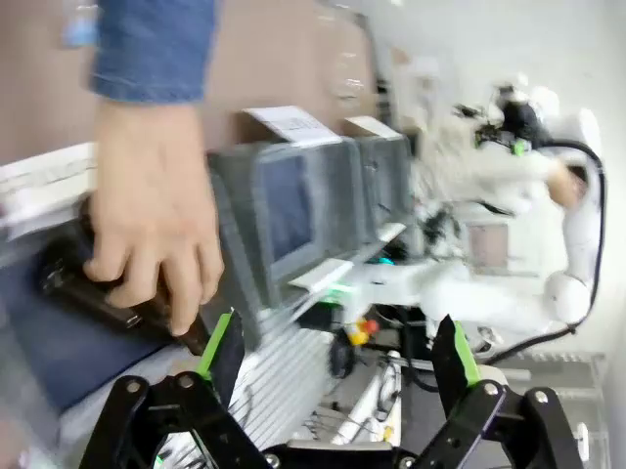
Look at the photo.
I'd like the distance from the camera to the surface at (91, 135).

roughly 313 millimetres

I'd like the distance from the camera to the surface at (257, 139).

roughly 550 millimetres

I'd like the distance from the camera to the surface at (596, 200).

roughly 631 millimetres

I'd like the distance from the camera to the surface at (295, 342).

roughly 899 millimetres

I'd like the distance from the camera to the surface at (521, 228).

roughly 3177 millimetres

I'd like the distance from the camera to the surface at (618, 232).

roughly 2652 millimetres

